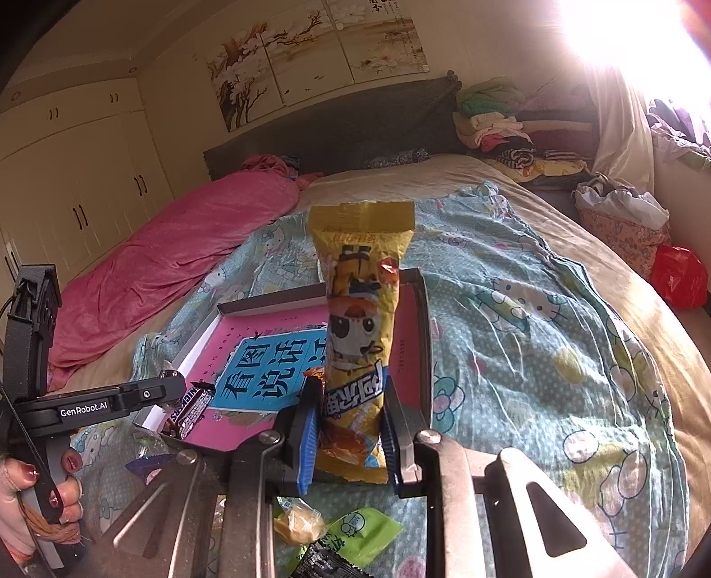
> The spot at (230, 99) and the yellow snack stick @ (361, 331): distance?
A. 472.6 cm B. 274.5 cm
B
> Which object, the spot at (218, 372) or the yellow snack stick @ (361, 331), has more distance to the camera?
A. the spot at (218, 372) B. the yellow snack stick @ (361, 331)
A
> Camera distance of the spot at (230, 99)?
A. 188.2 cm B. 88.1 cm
A
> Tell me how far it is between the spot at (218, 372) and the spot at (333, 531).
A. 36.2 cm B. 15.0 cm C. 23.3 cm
C
